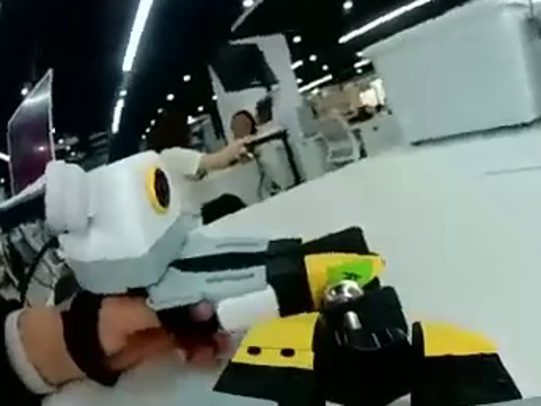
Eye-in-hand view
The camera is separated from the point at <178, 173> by 159.0 cm.
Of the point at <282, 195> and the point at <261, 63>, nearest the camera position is the point at <282, 195>.
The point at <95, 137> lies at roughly 480.1 cm from the camera.
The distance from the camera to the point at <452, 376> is 6.8 cm.
